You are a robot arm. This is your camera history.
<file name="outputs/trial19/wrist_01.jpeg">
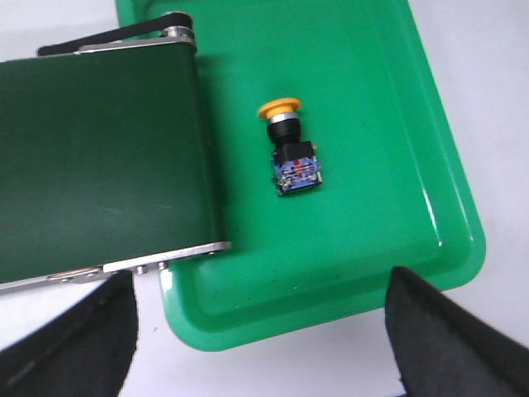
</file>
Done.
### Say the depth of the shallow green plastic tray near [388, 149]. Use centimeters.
37.8

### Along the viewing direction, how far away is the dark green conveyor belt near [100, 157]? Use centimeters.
27.1

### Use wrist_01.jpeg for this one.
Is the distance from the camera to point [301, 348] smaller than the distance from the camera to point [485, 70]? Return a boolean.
True

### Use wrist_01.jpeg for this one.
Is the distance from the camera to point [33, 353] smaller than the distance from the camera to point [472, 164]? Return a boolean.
True

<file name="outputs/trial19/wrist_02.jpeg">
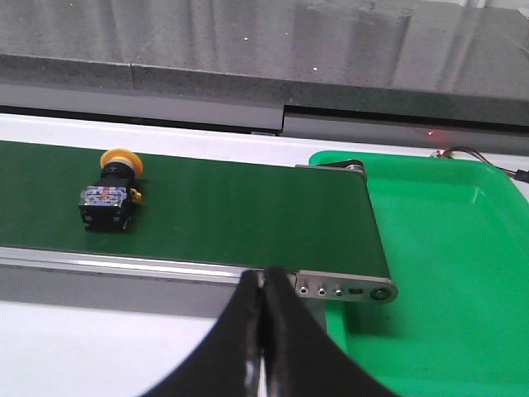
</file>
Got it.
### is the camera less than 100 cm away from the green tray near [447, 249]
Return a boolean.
True

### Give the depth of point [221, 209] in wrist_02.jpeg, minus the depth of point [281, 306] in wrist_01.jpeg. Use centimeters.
6.4

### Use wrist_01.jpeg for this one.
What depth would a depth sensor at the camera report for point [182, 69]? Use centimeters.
29.5

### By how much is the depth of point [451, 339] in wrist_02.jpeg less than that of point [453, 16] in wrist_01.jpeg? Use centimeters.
6.6

